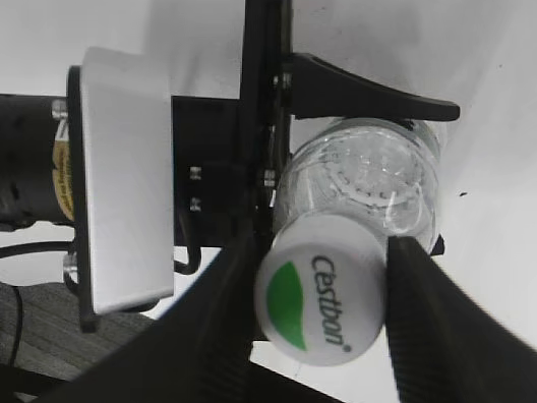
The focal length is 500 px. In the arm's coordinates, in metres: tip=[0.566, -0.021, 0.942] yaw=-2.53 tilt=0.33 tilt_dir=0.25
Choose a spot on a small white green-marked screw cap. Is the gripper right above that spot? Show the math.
Small white green-marked screw cap: at (318, 297)
Spot straight below the gripper: (323, 274)
Offset right in the image ≈ 0.004 m
Offset up in the image ≈ 0.004 m
Image right, in the arm's axes = (cos(yaw), sin(yaw)) = (cos(-2.53), sin(-2.53)) = (-0.819, -0.574)
Image up, in the arm's axes = (-sin(yaw), cos(yaw)) = (0.574, -0.819)
Move = offset right * image right + offset up * image up = 0.004 * (-0.819, -0.574) + 0.004 * (0.574, -0.819) = (-0.001, -0.006) m
Target = tip + move = (0.566, -0.021) + (-0.001, -0.006) = (0.565, -0.027) m
Distance to move = sqrt((-0.001)^2 + (-0.006)^2) = 0.006 m
Lined up (within 0.02 m)? 0.006 < 0.02, so yes
